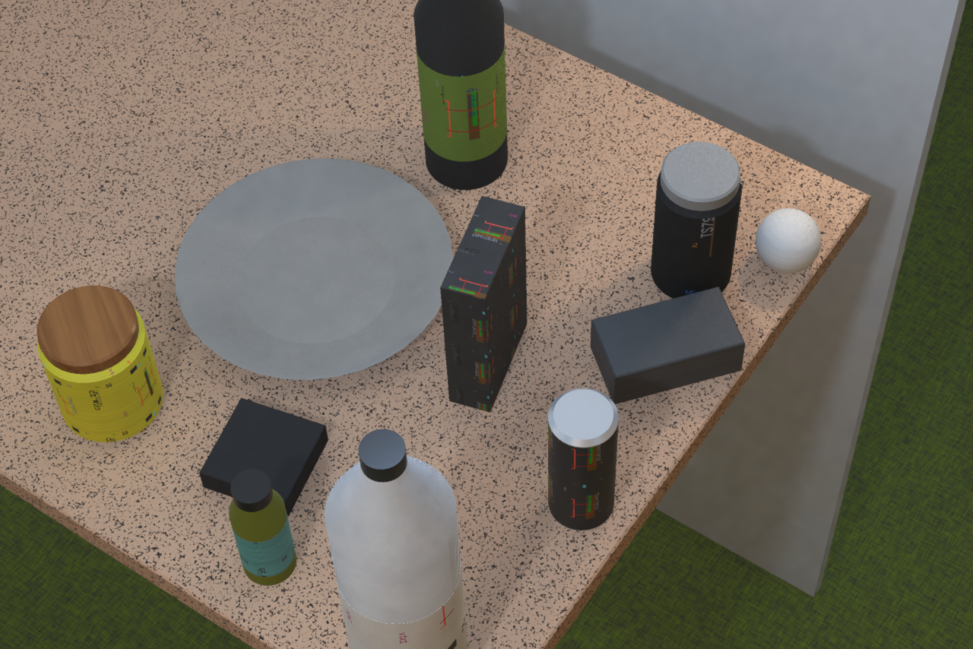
What's the straight distance from the plate seen at <312, 269> over to the point at <829, 66>, in metres? A rough figure will do. Reply in plain English. -> The distance separating the plate seen at <312, 269> and the point at <829, 66> is roughly 0.5m.
Between the jar seen at <99, 363> and the point at <429, 603>, which is nearer the lens? Reply in plain English. -> Weighing the point at <429, 603> against the jar seen at <99, 363> for camera distance, the nearer is the point at <429, 603>.
which is nearer, the point at <452, 538> or the point at <594, 192>
Reply in plain English. -> Out of the point at <452, 538> and the point at <594, 192>, closest to the camera is the point at <452, 538>.
Roughly how far is the point at <429, 603> from the box seen at <265, 450> in the actual scene, in metres? A rough figure will do. Reply in plain English. -> From the point at <429, 603> to the box seen at <265, 450> it is 0.3m.
How much distance separates the camera from the box seen at <265, 450>, in metres? A rough figure will do. Reply in plain English. -> The camera depth at the box seen at <265, 450> is 1.5m.
I'd like the distance from the camera to the point at <314, 403>. In metres, please. A rough figure will do. Reply in plain English. -> From the viewpoint of this photo, the point at <314, 403> is 1.6m away.
